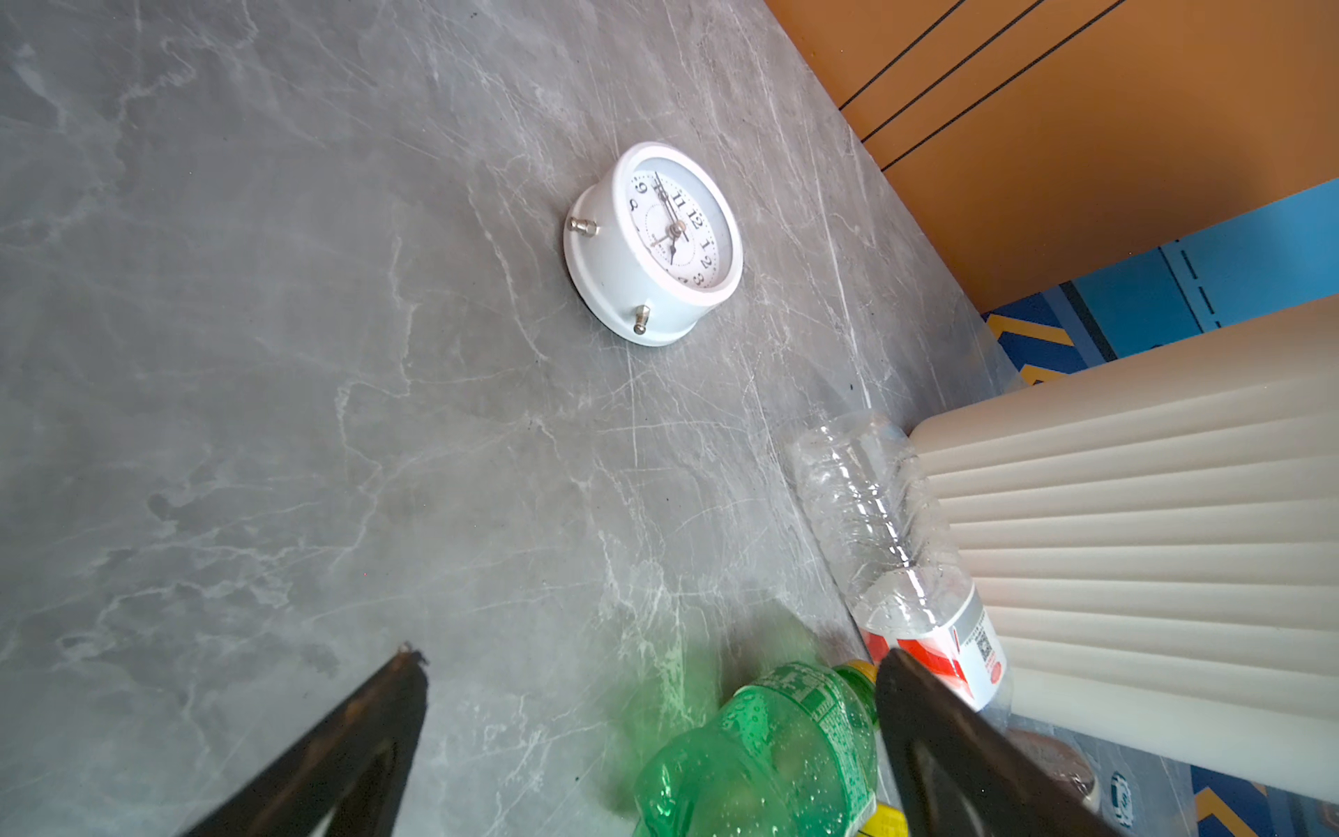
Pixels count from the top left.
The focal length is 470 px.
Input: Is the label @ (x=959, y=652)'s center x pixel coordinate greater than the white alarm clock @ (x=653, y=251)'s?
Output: yes
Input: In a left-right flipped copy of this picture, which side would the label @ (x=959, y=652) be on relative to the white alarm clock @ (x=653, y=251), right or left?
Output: left
